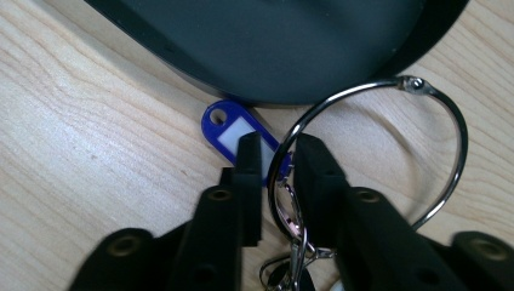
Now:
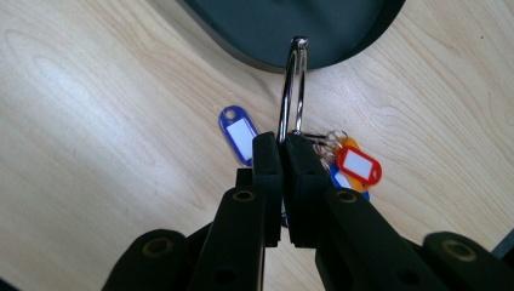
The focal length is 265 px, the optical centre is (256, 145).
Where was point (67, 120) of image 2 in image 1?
out of view
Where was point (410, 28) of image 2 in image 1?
[477, 14]
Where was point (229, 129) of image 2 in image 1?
moved
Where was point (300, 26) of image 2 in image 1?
[307, 31]
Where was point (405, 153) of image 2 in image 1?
[492, 206]
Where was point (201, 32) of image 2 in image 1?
[151, 58]
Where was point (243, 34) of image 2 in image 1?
[216, 54]
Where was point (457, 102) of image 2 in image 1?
out of view
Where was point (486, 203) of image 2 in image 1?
out of view
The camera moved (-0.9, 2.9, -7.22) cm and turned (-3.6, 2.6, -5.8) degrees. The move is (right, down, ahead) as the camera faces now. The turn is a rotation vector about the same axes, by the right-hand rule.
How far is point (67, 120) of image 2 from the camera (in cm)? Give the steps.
Match in image 1: out of view, so can't triangulate
Depth by eye ≈ 18.1 cm
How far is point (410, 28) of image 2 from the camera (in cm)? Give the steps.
Match in image 1: (477, 14)
Lens distortion: small
With the camera's turn undone = (477, 14) rotated by (3.6, -2.6, 5.8) degrees = (476, 21)
Parallax in x = 476 − 410 = 66 px
Pixels from centre = 476 − 256 = 220 px
Depth = (focal length × move right − pixels from centre × move ahead) / parallax = (265 × (-0.9) − 220 × (-7.22)) / 66 = (-238.5 − (-1588.4)) / 66 = 1349.9 / 66 = 20.5 cm
